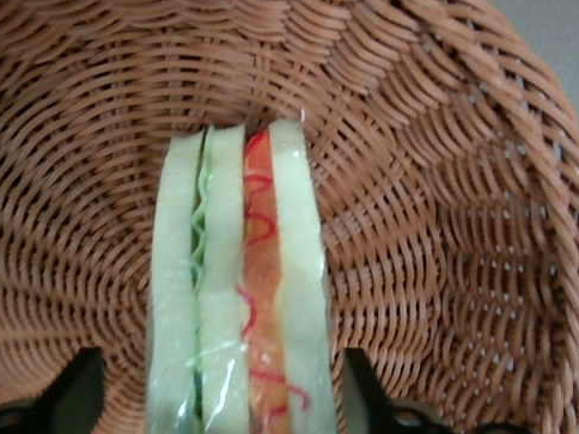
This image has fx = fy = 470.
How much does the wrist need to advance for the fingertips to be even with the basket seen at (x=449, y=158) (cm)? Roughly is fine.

1 centimetre from the fingertips.

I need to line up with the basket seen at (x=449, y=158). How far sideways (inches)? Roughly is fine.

From here, 3 inches right.

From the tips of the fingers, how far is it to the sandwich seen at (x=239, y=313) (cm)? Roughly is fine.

Approximately 5 centimetres.

